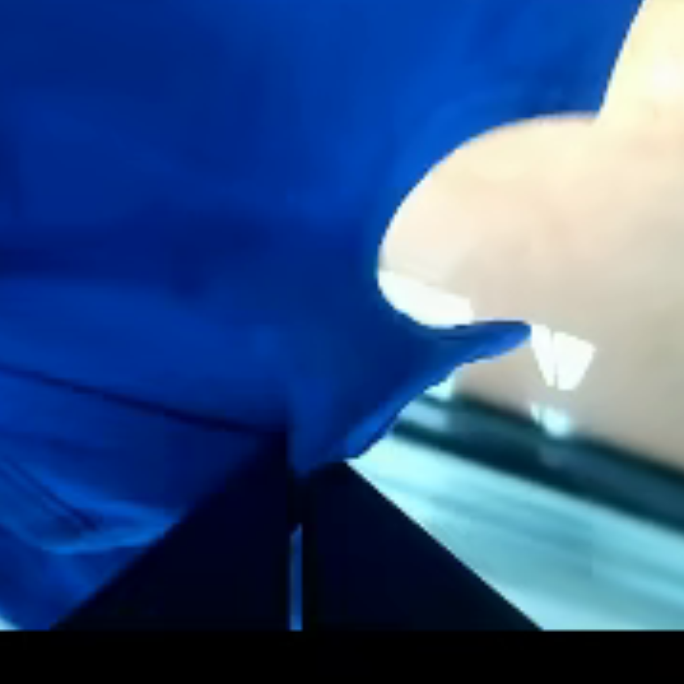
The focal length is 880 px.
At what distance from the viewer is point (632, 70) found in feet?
0.827

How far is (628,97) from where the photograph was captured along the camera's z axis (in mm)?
256

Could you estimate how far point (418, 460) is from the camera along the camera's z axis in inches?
13.46

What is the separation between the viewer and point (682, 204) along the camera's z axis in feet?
0.892

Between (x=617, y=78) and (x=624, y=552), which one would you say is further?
(x=624, y=552)

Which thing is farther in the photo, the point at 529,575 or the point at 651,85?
the point at 529,575

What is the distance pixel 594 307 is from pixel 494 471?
8.0 centimetres

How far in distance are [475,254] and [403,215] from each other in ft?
0.089

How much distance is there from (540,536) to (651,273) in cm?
12.4

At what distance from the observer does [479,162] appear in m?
0.271

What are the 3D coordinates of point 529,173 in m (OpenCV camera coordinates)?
(0.057, -0.051, 0.271)

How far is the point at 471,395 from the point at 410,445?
34 mm

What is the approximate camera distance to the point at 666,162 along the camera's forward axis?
0.871 ft

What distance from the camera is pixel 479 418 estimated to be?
1.073 feet

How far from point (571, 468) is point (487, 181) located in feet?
0.401

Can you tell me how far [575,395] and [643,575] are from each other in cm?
9.6

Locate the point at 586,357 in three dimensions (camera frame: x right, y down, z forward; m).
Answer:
(0.084, 0.005, 0.306)

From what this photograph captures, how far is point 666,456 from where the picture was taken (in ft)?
1.073

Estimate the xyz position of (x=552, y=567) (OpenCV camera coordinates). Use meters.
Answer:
(0.086, 0.092, 0.363)

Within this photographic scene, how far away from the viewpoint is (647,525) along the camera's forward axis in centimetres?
34.7
